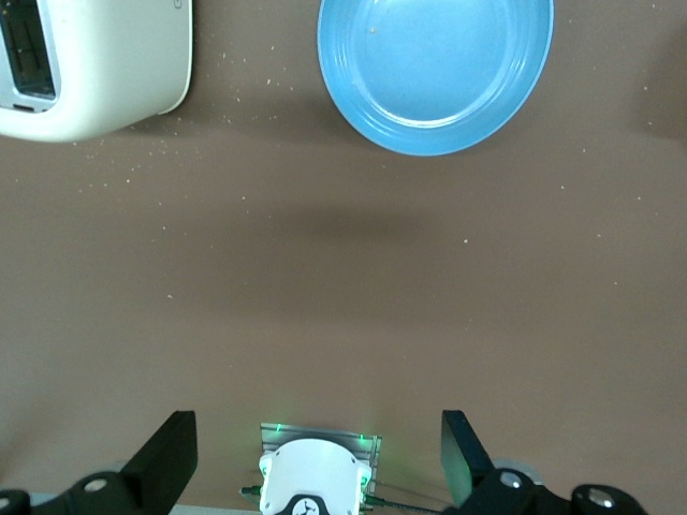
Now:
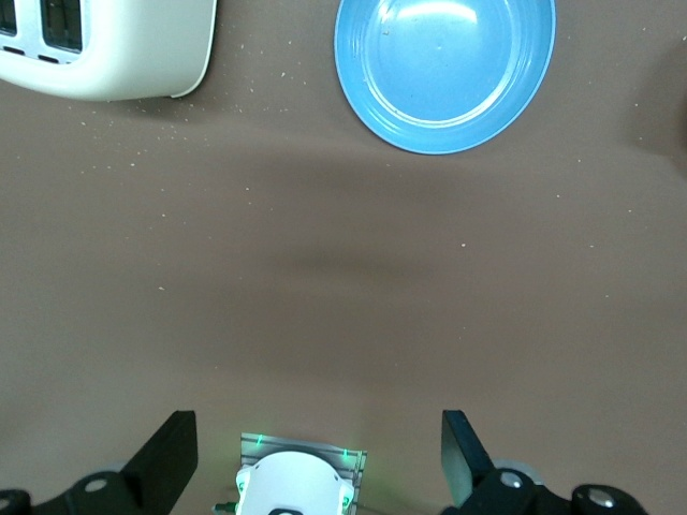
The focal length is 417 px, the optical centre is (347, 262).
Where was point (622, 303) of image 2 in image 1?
[631, 289]
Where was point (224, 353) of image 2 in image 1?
[237, 353]
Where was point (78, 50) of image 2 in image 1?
[52, 97]
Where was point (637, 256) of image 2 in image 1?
[647, 243]
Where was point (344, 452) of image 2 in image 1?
[360, 436]
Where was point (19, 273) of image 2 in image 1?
[34, 288]
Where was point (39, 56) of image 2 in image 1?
[14, 105]
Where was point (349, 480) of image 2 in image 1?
[366, 461]
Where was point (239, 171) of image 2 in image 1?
[234, 180]
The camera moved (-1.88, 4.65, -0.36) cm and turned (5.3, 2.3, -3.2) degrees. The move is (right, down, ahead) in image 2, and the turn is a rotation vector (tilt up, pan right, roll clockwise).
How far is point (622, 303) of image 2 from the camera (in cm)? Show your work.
In image 1: (631, 289)
Lens distortion: small
Without the rotation = (631, 289) rotated by (-5.3, -2.3, 3.2) degrees = (607, 342)
Disparity in y = 342 − 303 = 39 px
Pixels from centre = 342 − 262 = 80 px
Depth = (focal length × move down − pixels from centre × move ahead) ÷ disparity = (417 × 4.65 − 80 × (-0.36)) ÷ 39 = (1939.05 − (-28.8)) ÷ 39 = 1967.85 ÷ 39 = 50.5 cm
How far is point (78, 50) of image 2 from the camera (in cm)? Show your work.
In image 1: (52, 97)
Lens distortion: small
Without the rotation = (52, 97) rotated by (-5.3, -2.3, 3.2) degrees = (45, 120)
Disparity in y = 120 − 50 = 70 px
Pixels from centre = 120 − 262 = -142 px
Depth = (focal length × move down − pixels from centre × move ahead) ÷ disparity = (417 × 4.65 − (-142) × (-0.36)) ÷ 70 = (1939.05 − 51.12) ÷ 70 = 1887.93 ÷ 70 = 27.0 cm
